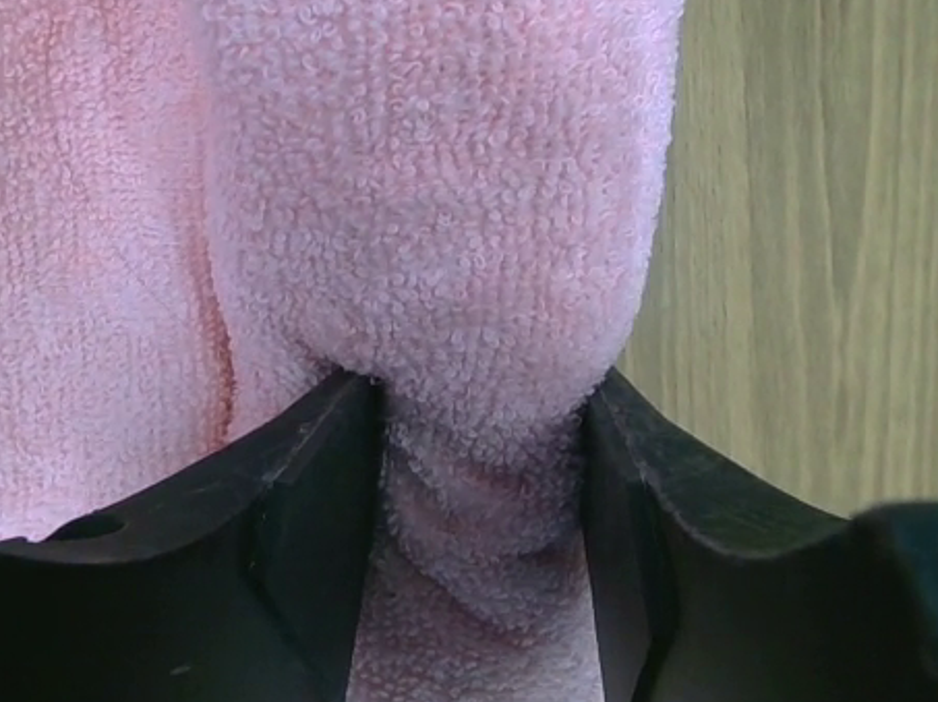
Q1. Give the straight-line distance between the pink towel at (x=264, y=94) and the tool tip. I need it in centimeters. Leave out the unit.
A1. 6.3

